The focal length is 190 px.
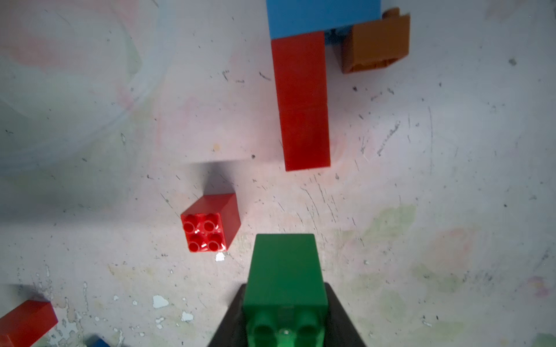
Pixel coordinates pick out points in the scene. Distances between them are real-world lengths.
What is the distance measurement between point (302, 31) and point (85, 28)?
0.580 feet

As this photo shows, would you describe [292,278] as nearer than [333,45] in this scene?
Yes

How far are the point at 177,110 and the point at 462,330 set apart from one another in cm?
35.0

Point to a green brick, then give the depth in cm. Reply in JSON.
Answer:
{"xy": [285, 270], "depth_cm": 8.3}

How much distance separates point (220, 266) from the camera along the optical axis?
208mm

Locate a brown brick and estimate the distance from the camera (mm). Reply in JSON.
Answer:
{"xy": [376, 42], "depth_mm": 116}

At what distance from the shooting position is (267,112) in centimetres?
16.3

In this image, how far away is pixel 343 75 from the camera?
0.15m

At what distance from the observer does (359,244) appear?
0.19 meters

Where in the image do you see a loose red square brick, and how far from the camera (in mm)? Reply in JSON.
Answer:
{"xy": [210, 222], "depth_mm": 148}

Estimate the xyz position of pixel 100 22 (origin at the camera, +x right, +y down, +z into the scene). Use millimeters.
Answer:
(-143, -116, 155)

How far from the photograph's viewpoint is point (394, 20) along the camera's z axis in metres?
0.11

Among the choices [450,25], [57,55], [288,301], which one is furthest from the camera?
[57,55]

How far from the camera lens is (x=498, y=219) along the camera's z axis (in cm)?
17.1

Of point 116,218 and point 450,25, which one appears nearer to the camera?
point 450,25

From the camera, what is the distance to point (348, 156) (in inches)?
6.55

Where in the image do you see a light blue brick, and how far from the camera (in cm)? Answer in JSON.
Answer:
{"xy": [322, 18], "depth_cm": 11.6}

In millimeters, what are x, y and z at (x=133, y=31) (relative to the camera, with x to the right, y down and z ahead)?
(-117, -109, 155)

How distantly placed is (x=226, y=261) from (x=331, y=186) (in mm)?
130

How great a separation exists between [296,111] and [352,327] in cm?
11.0

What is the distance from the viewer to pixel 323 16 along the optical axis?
11.6 cm
